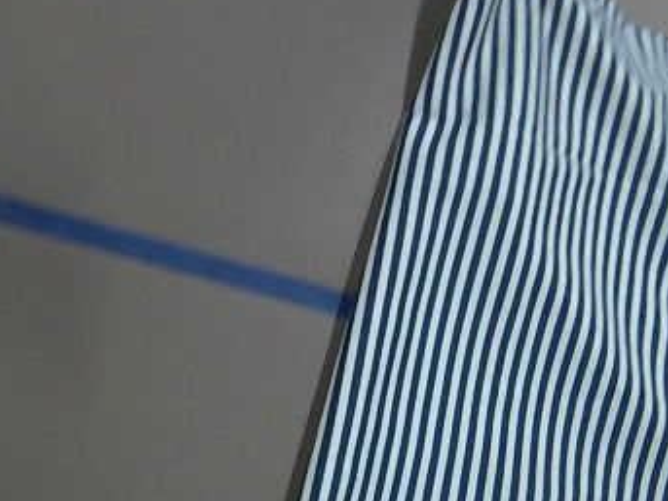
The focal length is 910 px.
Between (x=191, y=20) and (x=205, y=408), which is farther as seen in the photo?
(x=191, y=20)

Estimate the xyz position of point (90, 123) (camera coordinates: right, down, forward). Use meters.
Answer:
(-0.084, -0.044, 0.311)

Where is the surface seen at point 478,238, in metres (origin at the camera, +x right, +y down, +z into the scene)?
(0.052, -0.004, 0.343)

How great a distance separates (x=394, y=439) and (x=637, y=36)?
0.645 feet

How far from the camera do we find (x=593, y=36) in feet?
1.22

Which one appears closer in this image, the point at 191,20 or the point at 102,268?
the point at 102,268

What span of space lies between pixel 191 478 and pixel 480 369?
111 millimetres

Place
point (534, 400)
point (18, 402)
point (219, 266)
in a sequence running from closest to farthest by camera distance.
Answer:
point (18, 402) < point (219, 266) < point (534, 400)

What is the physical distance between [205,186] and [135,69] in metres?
0.05

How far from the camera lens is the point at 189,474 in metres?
0.29

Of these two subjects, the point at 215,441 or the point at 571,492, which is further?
the point at 571,492

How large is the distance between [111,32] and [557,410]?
0.21m

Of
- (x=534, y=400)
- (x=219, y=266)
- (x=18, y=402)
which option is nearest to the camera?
(x=18, y=402)

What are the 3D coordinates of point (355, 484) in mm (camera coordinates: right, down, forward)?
(7, 80, 307)

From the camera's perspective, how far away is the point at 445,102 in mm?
352

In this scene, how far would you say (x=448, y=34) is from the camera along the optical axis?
360mm

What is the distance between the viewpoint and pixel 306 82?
1.118ft

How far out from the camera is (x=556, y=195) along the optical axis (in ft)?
1.17

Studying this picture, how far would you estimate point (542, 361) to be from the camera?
1.114 feet

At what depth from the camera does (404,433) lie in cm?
31.5

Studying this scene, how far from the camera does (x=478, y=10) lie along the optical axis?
36.1 cm

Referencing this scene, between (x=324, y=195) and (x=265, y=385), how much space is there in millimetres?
72

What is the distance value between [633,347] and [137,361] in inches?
7.33
